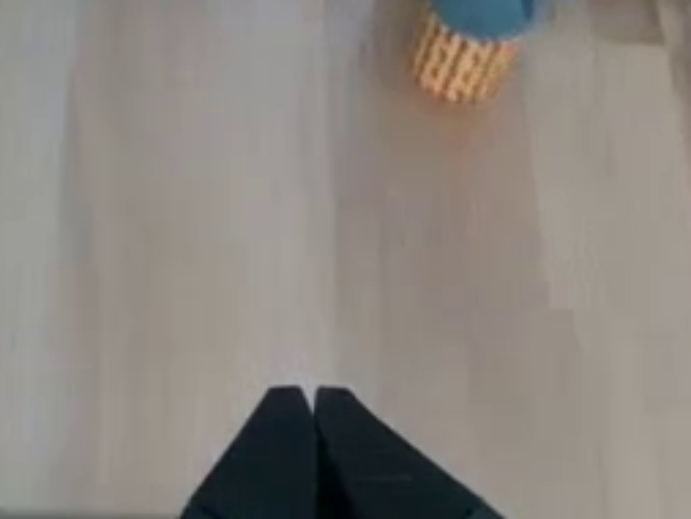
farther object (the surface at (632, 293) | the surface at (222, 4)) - The surface at (632, 293).
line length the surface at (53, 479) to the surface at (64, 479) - 4 millimetres.
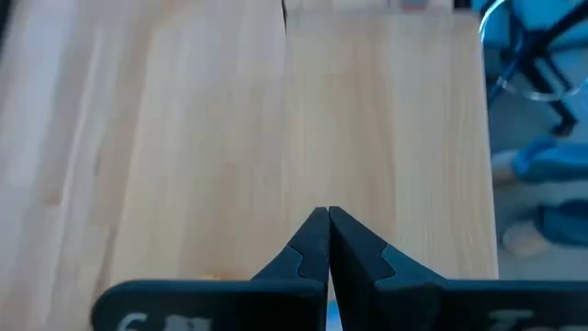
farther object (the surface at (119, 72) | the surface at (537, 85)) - The surface at (537, 85).
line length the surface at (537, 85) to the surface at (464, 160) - 1294 millimetres.
